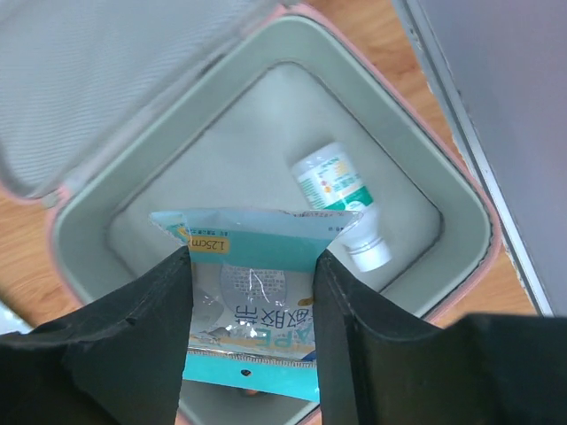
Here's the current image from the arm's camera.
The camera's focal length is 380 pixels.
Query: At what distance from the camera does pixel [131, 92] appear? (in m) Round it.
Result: around 0.25 m
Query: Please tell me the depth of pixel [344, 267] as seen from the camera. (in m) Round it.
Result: around 0.11 m
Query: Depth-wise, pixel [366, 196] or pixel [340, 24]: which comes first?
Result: pixel [366, 196]
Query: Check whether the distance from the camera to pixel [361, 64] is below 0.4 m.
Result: yep
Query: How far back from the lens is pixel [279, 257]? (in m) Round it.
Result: around 0.13 m
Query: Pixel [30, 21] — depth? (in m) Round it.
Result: around 0.29 m
